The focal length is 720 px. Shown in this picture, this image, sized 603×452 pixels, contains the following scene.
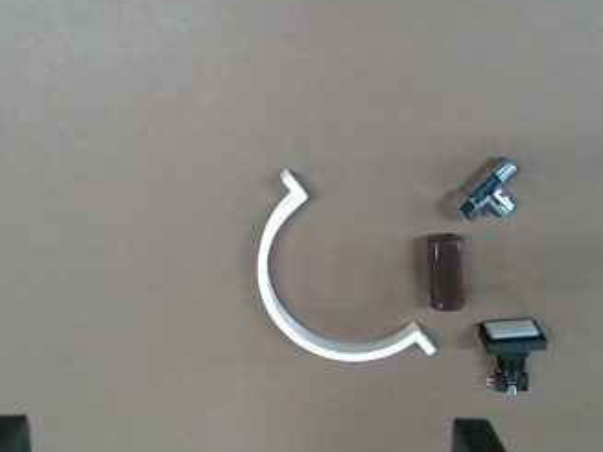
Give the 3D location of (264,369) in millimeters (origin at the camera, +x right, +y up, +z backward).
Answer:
(-33, -128, -647)

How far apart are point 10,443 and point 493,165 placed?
522 millimetres

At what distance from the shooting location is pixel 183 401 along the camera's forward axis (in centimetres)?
65.4

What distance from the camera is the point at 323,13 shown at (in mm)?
580

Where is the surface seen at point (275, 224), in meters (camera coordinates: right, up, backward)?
(-0.022, 0.002, -0.599)

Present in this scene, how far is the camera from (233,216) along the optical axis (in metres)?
0.617

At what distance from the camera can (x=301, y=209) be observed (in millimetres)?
616

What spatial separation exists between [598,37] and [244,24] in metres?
0.292

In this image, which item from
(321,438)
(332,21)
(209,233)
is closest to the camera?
(332,21)

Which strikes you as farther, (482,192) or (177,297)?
(177,297)

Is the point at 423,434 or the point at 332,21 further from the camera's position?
the point at 423,434

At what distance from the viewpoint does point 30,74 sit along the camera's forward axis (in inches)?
23.27

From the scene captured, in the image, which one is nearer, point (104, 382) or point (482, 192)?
point (482, 192)

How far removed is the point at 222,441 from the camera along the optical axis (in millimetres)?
662

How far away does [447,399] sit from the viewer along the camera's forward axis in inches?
25.68

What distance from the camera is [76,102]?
596 millimetres

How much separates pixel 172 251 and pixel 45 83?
179 millimetres

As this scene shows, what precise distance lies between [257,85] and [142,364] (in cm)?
26.9

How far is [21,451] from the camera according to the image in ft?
0.494

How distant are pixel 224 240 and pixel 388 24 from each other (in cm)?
22.9

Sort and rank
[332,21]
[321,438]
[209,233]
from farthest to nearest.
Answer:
[321,438] → [209,233] → [332,21]

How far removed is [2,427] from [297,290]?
48.3 centimetres

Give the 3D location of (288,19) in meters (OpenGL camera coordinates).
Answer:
(-0.011, 0.171, -0.581)
